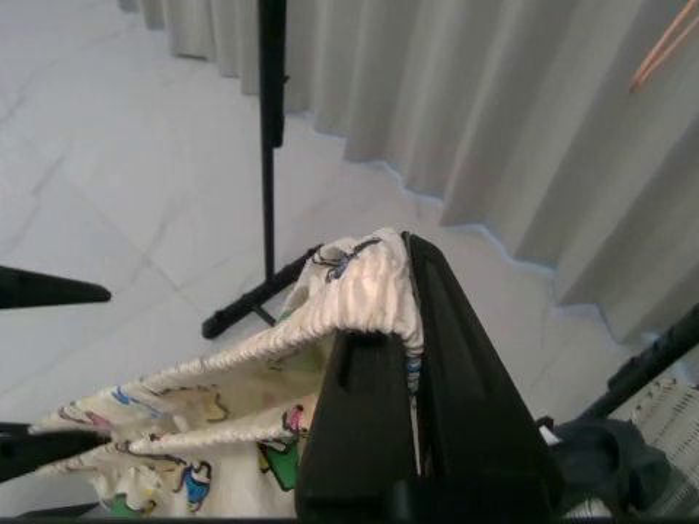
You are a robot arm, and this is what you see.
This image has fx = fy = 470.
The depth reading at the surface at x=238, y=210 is 142 cm.
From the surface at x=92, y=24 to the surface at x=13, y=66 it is 42 cm.
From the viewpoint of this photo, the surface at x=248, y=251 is 131 cm away.
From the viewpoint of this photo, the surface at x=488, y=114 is 123 cm away.
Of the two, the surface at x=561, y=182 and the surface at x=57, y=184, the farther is the surface at x=57, y=184.
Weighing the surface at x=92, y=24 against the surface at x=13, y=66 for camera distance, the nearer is the surface at x=13, y=66.
